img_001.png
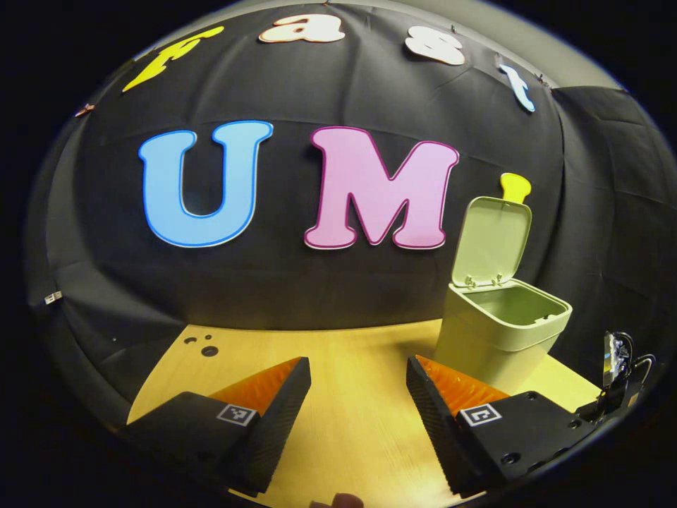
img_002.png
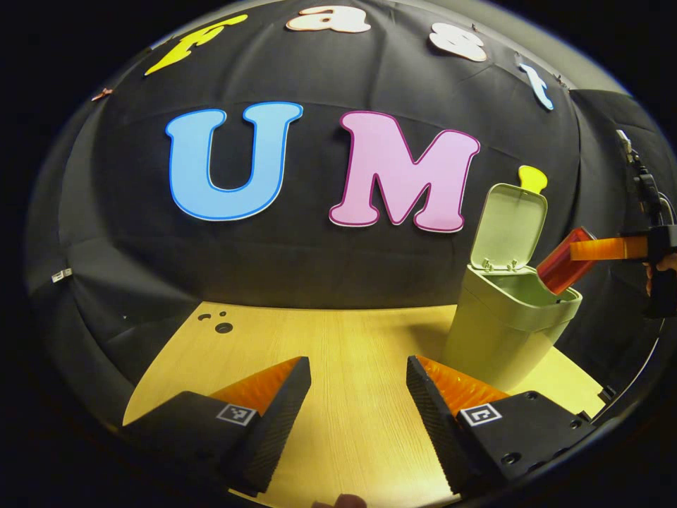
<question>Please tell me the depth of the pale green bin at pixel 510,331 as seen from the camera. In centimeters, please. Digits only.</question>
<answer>24.8</answer>
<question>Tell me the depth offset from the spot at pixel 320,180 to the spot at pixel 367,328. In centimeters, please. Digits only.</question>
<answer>13.6</answer>
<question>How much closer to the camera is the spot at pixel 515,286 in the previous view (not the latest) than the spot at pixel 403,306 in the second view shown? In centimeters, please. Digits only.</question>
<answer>26.8</answer>
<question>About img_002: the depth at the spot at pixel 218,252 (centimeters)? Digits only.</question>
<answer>50.7</answer>
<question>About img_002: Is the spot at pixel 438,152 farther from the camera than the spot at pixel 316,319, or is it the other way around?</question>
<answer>spot at pixel 316,319</answer>
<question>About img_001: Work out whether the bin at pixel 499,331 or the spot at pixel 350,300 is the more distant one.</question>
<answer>spot at pixel 350,300</answer>
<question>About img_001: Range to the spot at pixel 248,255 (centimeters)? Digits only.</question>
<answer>48.3</answer>
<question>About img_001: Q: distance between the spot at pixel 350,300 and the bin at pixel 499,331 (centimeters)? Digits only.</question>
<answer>39.3</answer>
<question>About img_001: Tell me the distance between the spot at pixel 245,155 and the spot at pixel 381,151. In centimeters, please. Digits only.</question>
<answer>29.1</answer>
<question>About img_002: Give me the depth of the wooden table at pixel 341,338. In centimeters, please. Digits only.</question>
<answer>54.9</answer>
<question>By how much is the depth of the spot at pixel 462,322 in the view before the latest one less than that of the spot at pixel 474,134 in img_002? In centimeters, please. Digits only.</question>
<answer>10.9</answer>
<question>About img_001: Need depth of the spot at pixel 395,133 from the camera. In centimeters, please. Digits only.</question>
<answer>43.3</answer>
